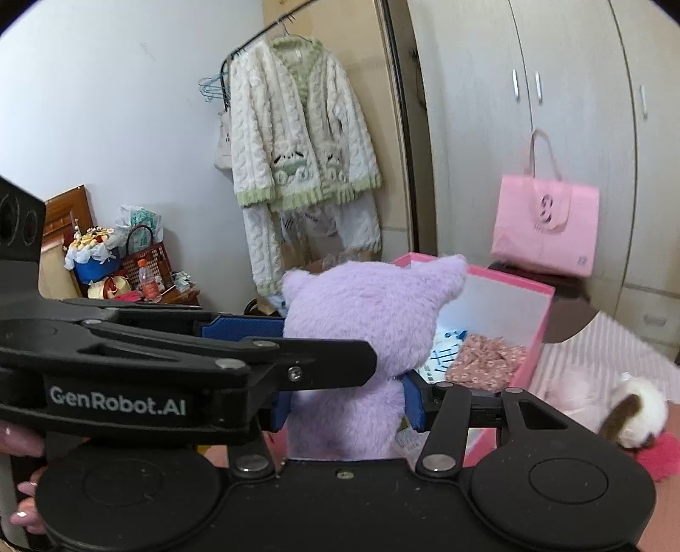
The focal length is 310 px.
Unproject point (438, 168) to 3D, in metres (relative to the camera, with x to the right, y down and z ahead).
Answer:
(0.322, -0.445, 0.977)

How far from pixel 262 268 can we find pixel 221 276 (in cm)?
58.2

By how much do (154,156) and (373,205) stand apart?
102.4 cm

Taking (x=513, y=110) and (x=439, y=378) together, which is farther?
(x=513, y=110)

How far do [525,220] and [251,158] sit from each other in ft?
2.75

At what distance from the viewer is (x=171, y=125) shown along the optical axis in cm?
113.9

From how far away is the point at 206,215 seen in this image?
1426mm

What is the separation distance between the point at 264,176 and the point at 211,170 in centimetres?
65.9

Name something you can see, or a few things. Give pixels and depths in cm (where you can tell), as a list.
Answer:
- white-and-brown plush (638, 416)
- red pompom (655, 459)
- knitted cardigan (298, 140): 94.8 cm
- box (540, 323)
- floral cloth (485, 361): 30.4 cm

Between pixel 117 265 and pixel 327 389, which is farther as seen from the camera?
pixel 117 265

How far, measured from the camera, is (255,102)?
2.753 ft

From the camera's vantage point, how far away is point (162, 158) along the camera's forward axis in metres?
1.17

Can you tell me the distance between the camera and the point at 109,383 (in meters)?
0.05

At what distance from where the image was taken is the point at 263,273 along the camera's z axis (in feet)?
3.65

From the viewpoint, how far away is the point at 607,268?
2.470ft

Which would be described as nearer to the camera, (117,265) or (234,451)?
(234,451)

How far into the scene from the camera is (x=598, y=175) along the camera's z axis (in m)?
0.66

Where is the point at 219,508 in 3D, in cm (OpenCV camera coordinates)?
(-2.1, 3.6, 4.3)
